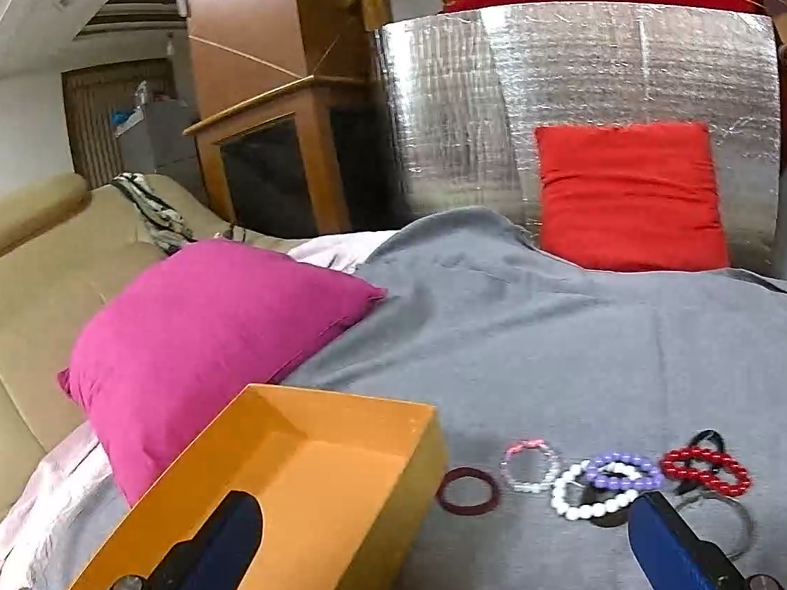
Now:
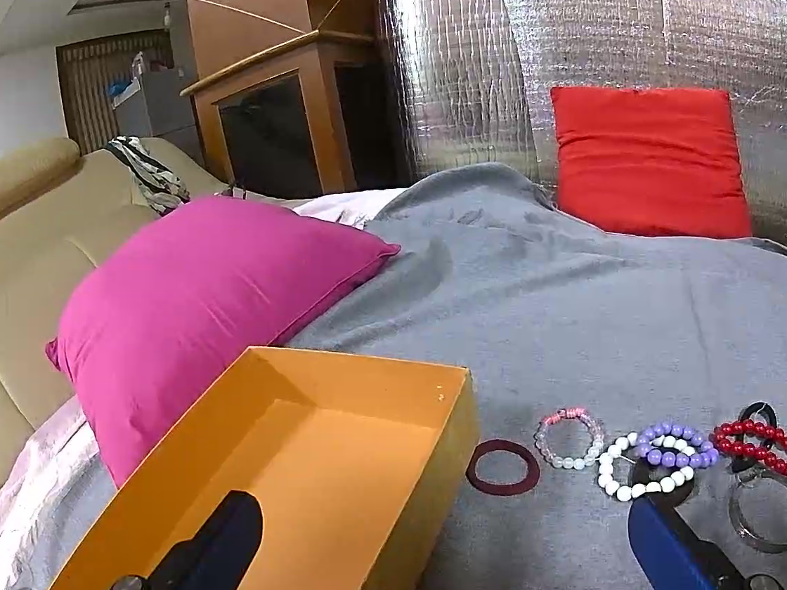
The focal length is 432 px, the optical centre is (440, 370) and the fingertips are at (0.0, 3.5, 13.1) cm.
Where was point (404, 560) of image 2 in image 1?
[374, 569]
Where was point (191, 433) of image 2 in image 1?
[196, 460]
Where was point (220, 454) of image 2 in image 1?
[222, 479]
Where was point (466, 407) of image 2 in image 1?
[434, 439]
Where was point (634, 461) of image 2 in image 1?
[584, 486]
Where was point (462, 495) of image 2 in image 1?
[429, 515]
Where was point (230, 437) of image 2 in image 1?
[231, 464]
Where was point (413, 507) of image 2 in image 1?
[382, 524]
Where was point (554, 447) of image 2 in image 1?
[514, 473]
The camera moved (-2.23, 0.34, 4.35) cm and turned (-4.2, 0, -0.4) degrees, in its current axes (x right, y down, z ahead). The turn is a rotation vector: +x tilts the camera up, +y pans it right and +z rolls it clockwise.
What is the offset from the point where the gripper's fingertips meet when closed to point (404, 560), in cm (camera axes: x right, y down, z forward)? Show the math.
In image 1: (374, 569)
Lens distortion: too large to triangulate
Depth ≈ 20.3 cm
Right of the camera ≈ -1.8 cm
Down from the camera ≈ 9.6 cm
From the fingertips = (right, down, depth) - fingertips = (-1.8, 9.6, 20.3) - (0.0, 3.5, 13.1) = (-1.8, 6.1, 7.2) cm
If I closed now, would that point be between the fingertips? no
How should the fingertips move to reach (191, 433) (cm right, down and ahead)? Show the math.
In image 1: (196, 460)
Lens distortion: too large to triangulate
Depth ≈ 28.7 cm
Right of the camera ≈ -19.0 cm
Down from the camera ≈ 4.8 cm
From the fingertips = (right, down, depth) - fingertips = (-19.0, 4.8, 28.7) - (0.0, 3.5, 13.1) = (-19.0, 1.3, 15.6) cm
If I closed now, would that point be between the fingertips? no
